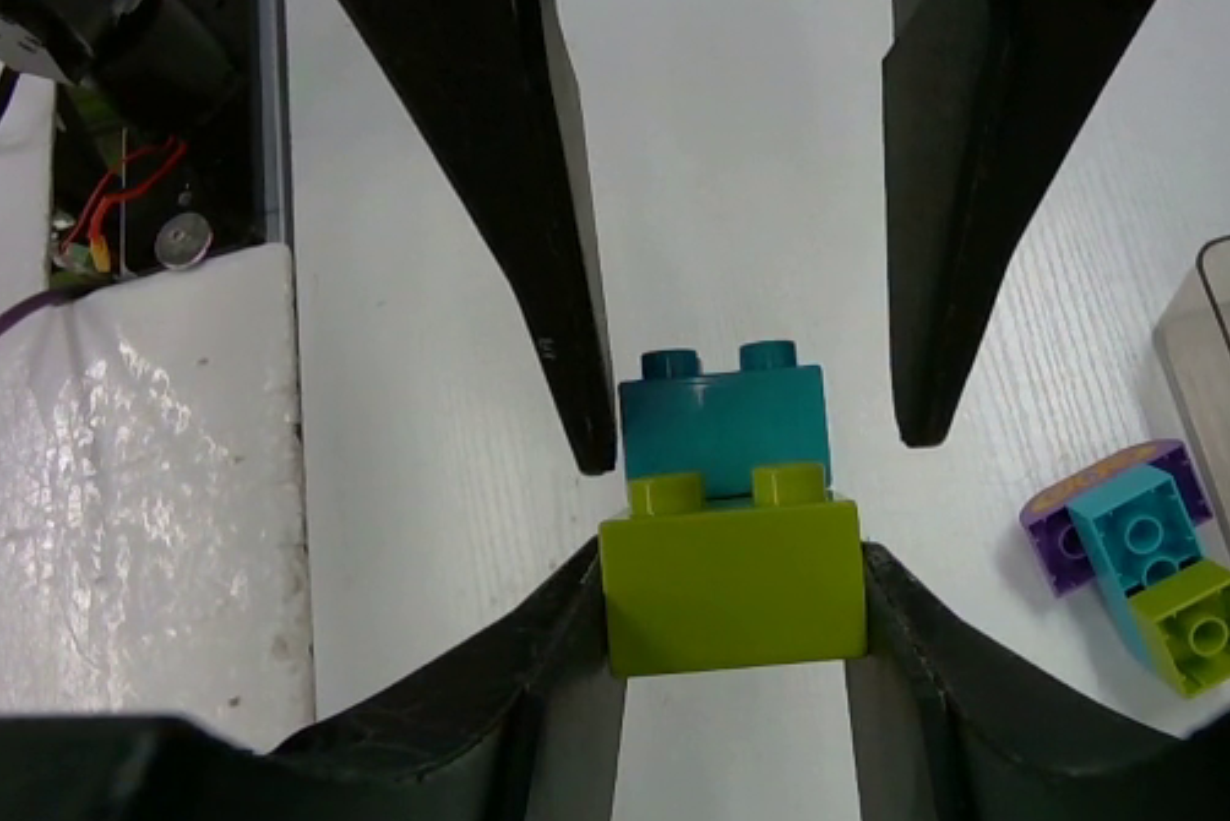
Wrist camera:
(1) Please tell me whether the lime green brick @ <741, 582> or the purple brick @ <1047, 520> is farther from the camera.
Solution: The purple brick, it's more distant.
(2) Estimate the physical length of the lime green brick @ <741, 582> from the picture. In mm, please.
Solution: around 31 millimeters
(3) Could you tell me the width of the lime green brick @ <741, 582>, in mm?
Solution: About 19 millimeters.
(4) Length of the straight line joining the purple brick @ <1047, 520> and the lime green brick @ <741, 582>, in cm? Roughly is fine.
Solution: I'd say 25 centimeters.
